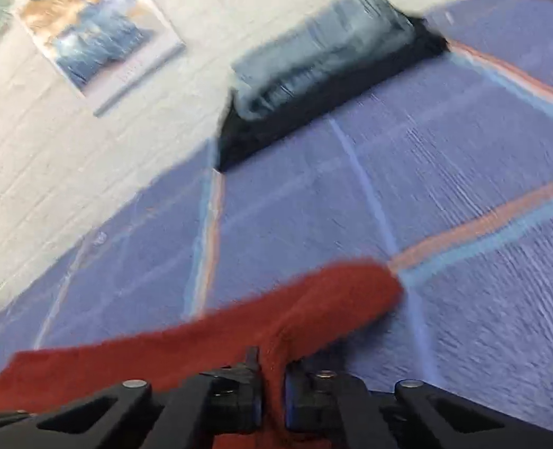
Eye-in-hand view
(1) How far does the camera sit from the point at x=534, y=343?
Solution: 5.0 in
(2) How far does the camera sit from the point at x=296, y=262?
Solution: 10.1 in
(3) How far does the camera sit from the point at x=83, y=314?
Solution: 16.4 in
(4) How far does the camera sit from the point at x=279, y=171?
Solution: 14.6 in
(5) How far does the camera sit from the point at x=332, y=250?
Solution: 9.6 in
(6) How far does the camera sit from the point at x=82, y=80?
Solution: 22.6 in
